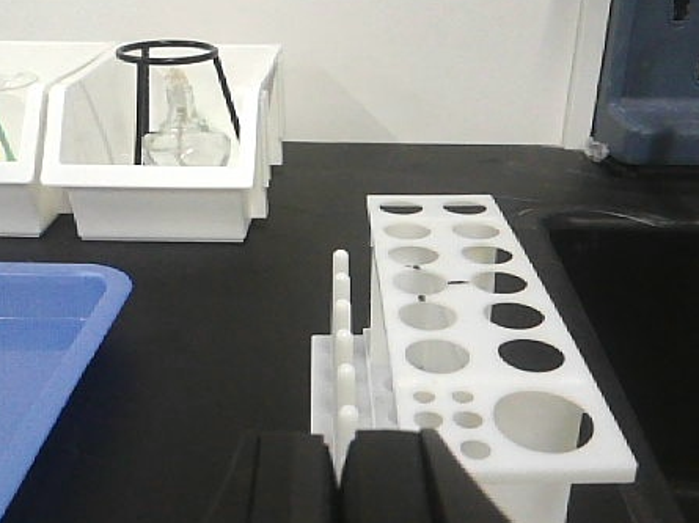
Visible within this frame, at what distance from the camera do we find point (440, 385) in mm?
265

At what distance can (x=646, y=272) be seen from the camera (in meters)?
0.66

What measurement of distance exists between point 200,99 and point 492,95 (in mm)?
319

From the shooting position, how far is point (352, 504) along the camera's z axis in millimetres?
96

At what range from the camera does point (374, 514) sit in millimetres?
94

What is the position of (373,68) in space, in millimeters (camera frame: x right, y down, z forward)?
(24, -200, 811)

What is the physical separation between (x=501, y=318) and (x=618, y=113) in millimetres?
512

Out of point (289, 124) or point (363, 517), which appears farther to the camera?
point (289, 124)

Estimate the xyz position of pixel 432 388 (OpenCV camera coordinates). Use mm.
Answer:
(28, 43, 263)

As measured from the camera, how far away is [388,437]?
110 millimetres

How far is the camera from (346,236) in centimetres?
61.8

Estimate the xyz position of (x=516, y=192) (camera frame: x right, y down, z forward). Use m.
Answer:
(0.150, -0.062, 0.706)

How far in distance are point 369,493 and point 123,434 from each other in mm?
323

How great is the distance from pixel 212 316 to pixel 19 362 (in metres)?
0.12

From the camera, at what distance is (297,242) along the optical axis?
605 millimetres

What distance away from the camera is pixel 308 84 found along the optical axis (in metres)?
0.82

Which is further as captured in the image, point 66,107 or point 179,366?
point 66,107

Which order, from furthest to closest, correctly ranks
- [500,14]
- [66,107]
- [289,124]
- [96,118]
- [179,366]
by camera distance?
[289,124], [500,14], [96,118], [66,107], [179,366]

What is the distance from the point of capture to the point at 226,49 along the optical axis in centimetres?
74.4

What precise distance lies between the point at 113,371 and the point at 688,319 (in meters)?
0.48

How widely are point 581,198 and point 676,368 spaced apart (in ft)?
0.56

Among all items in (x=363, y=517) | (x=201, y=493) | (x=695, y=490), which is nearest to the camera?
(x=363, y=517)
